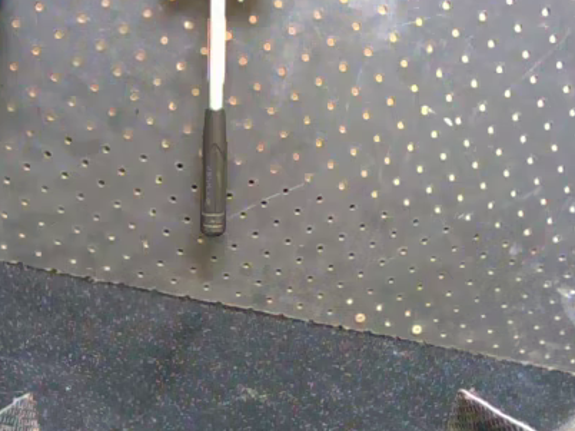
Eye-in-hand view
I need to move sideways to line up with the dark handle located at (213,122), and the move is 1.0 in to the left.
